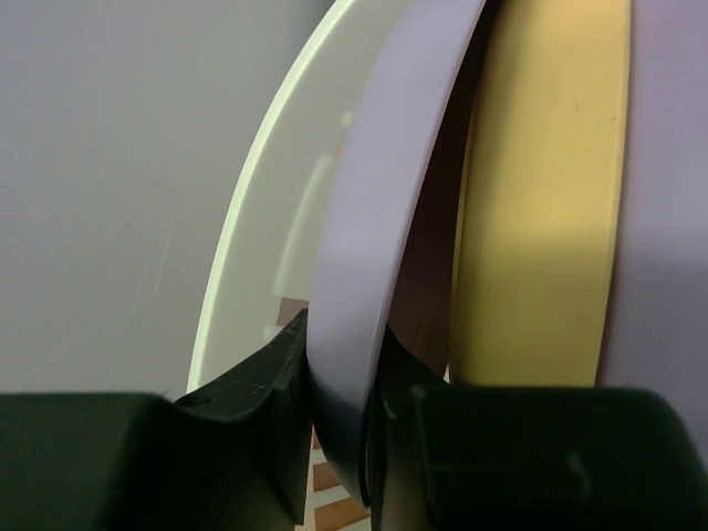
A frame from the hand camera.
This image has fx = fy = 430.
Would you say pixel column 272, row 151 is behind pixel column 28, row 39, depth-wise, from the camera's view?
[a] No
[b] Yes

[a]

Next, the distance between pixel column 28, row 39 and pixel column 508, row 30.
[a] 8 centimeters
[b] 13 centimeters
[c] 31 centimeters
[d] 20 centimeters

[c]

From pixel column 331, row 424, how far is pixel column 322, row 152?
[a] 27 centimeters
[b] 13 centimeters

[b]

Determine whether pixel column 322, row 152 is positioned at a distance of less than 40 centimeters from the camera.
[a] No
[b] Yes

[b]

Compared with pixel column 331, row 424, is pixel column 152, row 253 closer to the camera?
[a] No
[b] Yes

[a]

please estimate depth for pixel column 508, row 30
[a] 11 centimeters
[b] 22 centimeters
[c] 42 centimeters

[a]

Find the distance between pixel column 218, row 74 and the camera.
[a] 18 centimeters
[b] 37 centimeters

[b]

